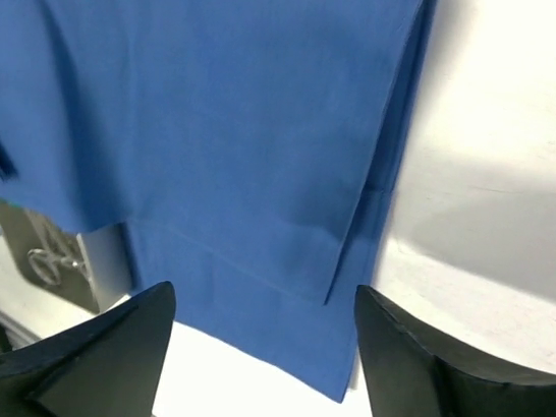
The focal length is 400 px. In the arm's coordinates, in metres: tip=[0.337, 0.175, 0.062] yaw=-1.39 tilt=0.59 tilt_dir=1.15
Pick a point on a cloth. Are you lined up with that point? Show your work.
Cloth: pixel (233, 129)
Where the gripper would land: (313, 236)
Gap right in the picture ≈ -0.040 m
Gap up in the picture ≈ 0.045 m
Picture right, in the arm's axes = (cos(yaw), sin(yaw)) = (cos(-1.39), sin(-1.39)) = (0.180, -0.984)
Picture up, in the arm's axes = (-sin(yaw), cos(yaw)) = (0.984, 0.180)
Move = gap right × picture right + gap up × picture up = -0.040 × (0.180, -0.984) + 0.045 × (0.984, 0.180) = (0.037, 0.047) m
Goal = tip + move = (0.337, 0.175) + (0.037, 0.047) = (0.374, 0.222) m
Distance to move = √(0.037² + 0.047²) = 0.060 m
Lined up (within 0.02 m)? 0.060 ≥ 0.02, so no
